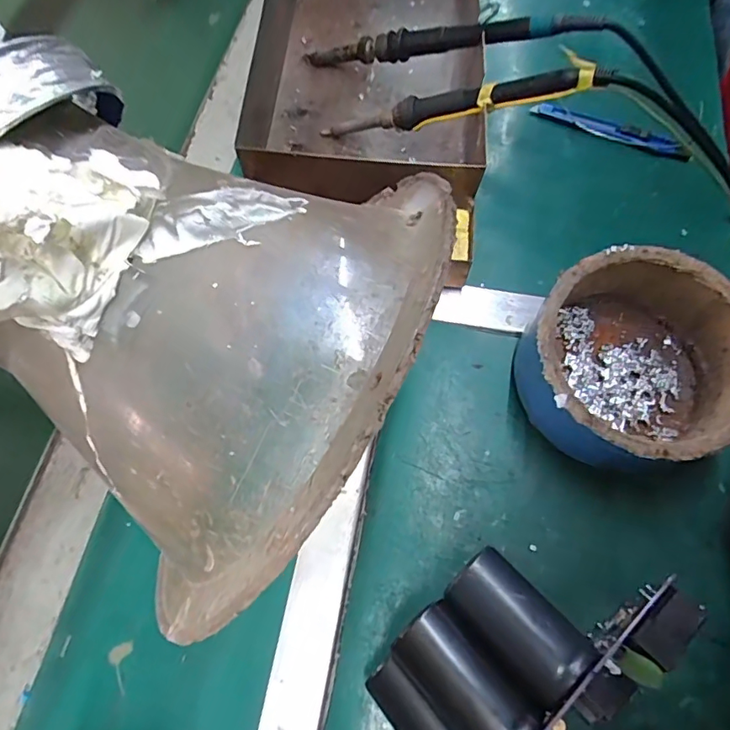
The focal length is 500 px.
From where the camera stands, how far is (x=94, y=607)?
276 millimetres

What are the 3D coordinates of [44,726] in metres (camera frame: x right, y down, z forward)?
(-0.164, 0.184, 0.254)

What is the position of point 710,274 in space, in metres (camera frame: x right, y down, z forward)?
(0.197, -0.052, 0.284)

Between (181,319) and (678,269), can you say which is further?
(678,269)

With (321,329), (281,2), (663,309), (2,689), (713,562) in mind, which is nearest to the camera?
(321,329)

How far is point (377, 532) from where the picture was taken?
0.297 m

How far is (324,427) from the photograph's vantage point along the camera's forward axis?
0.482 ft

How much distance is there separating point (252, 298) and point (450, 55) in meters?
0.330

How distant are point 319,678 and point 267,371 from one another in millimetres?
198

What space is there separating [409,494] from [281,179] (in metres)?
0.222

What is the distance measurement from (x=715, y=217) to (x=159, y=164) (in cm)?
39.6

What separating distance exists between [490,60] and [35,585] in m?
0.479

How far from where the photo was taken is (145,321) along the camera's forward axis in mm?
153

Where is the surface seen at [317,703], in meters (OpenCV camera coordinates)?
(-0.025, 0.175, 0.257)

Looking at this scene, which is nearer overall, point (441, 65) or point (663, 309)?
point (663, 309)

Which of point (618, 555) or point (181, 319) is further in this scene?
point (618, 555)

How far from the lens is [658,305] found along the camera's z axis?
326 mm

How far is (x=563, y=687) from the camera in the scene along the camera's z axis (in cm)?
20.6

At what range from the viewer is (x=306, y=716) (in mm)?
254

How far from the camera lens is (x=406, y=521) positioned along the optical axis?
0.300m

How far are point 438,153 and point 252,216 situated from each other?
280 mm

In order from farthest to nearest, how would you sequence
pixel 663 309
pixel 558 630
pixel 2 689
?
pixel 663 309, pixel 2 689, pixel 558 630

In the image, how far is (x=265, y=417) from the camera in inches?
5.83
